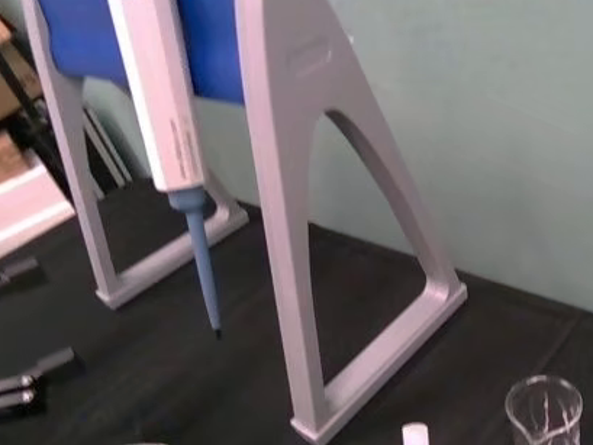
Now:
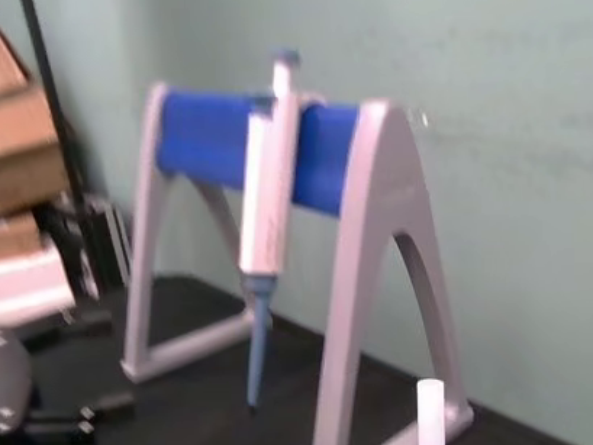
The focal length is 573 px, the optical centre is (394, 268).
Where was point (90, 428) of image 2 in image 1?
[32, 395]
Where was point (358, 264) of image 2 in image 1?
[279, 162]
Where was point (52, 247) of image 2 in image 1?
[37, 160]
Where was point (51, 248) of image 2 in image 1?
[36, 162]
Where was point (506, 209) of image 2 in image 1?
[488, 39]
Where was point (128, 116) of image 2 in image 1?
hidden
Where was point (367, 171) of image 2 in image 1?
[259, 41]
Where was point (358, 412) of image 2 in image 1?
[345, 305]
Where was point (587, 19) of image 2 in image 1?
out of view
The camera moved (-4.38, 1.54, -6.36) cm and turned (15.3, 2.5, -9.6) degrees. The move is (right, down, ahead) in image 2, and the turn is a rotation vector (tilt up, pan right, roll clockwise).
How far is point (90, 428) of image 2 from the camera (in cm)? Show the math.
Match in image 1: (32, 395)
Lens distortion: small
With the camera's turn undone = (32, 395) rotated by (-15.3, -2.5, 9.6) degrees = (-70, 501)
Shift in x = -70 − 90 = -160 px
Pixels from centre = -70 − 394 = -464 px
Depth = (focal length × move right − pixels from centre × move ahead) ÷ shift = (573 × (-4.38) − (-464) × (-6.36)) ÷ (-160) = (-2509.74 − 2951.04) ÷ (-160) = -5460.78 ÷ (-160) = 34.1 cm
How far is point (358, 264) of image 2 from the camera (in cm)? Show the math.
Match in image 1: (279, 162)
Lens distortion: small
With the camera's turn undone = (279, 162) rotated by (-15.3, -2.5, 9.6) degrees = (261, 296)
Shift in x = 261 − 358 = -97 px
Pixels from centre = 261 − 394 = -133 px
Depth = (focal length × move right − pixels from centre × move ahead) ÷ shift = (573 × (-4.38) − (-133) × (-6.36)) ÷ (-97) = (-2509.74 − 845.88) ÷ (-97) = -3355.62 ÷ (-97) = 34.6 cm
